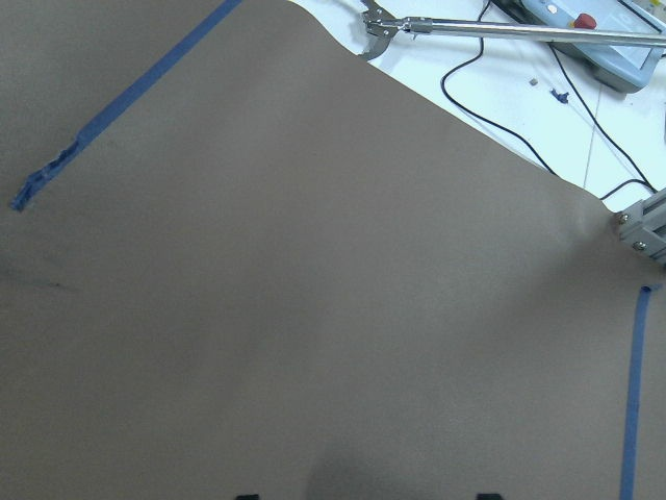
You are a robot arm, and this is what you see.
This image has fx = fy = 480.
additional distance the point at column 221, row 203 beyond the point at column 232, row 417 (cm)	5.3
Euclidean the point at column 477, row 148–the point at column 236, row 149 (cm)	20.1
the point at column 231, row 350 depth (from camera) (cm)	26.4
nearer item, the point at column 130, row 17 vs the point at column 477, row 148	point at column 130, row 17
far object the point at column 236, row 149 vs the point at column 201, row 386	point at column 236, row 149
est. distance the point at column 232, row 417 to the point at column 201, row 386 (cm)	2.2
